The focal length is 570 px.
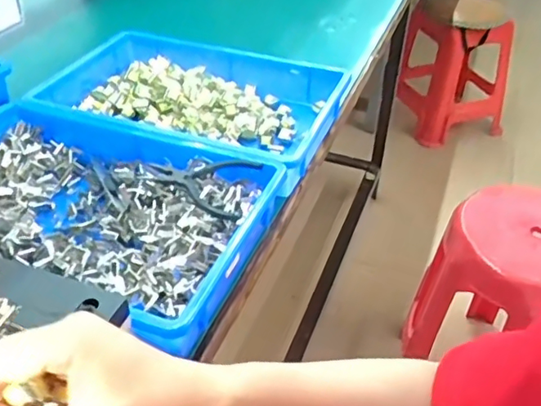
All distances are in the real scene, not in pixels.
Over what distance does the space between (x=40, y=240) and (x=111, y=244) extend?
0.068 m

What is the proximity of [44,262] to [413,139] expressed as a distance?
1.559m

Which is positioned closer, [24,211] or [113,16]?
[24,211]

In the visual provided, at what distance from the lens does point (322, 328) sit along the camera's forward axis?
1.372 meters

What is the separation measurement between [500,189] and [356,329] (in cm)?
53.7

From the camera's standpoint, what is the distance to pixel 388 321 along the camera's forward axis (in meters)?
1.389

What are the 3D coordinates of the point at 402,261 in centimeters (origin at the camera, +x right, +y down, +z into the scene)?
(47.8, 21.3, 205.8)

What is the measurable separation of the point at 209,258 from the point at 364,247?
1.510 metres

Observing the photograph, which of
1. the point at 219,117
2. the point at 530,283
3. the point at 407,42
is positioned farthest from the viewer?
the point at 407,42

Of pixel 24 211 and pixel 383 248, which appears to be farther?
pixel 383 248

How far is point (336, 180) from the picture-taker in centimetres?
166.2

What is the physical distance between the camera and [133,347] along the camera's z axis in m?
0.306

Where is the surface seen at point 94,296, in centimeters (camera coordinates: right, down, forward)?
(-12.8, 6.8, 41.9)

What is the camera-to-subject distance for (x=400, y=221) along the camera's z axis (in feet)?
6.384

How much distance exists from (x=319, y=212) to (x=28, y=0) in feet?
3.038

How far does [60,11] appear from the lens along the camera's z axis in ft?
4.731

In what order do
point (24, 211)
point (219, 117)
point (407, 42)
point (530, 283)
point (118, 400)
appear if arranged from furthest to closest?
point (407, 42)
point (530, 283)
point (219, 117)
point (24, 211)
point (118, 400)

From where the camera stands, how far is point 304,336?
1300mm

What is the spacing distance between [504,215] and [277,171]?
0.576m

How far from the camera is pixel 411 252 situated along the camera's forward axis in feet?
6.688

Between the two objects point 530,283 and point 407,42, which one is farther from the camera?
point 407,42

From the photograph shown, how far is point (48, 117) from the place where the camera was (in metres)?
0.677

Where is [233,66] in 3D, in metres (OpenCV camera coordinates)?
(-0.055, -0.202, 0.841)
